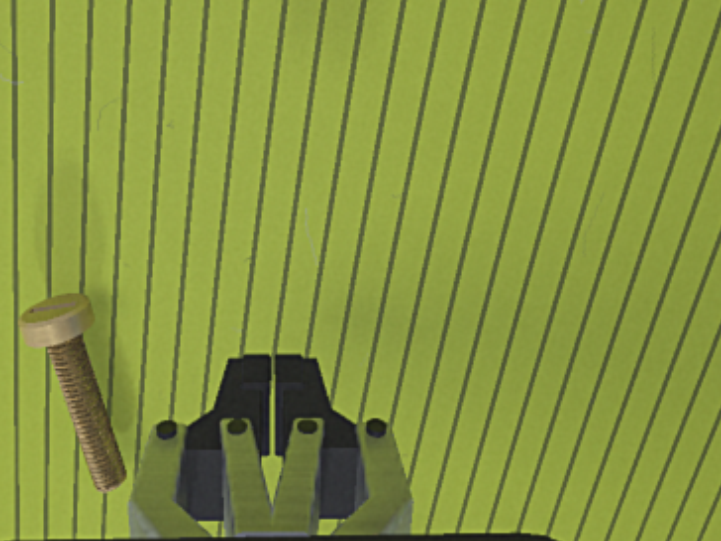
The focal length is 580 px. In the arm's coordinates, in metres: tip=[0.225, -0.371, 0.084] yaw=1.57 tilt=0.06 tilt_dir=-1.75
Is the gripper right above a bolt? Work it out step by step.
Bolt: pixel (78, 381)
Going straight down, the gripper lands at: (281, 312)
Error right in the picture ≈ -0.067 m
Error up in the picture ≈ -0.020 m
Picture right, in the arm's axes = (cos(yaw), sin(yaw)) = (cos(1.57), sin(1.57)) = (0.001, 1.000)
Picture up, in the arm's axes = (-sin(yaw), cos(yaw)) = (-1.000, 0.001)
Move = error right × picture right + error up × picture up = -0.067 × (0.001, 1.000) + (-0.020) × (-1.000, 0.001) = (0.020, -0.067) m
Target = tip + move = (0.225, -0.371) + (0.020, -0.067) = (0.245, -0.438) m
Length of the move = √(0.020² + (-0.067)²) = 0.070 m
Lined up (within 0.02 m)? 0.070 ≥ 0.02, so no
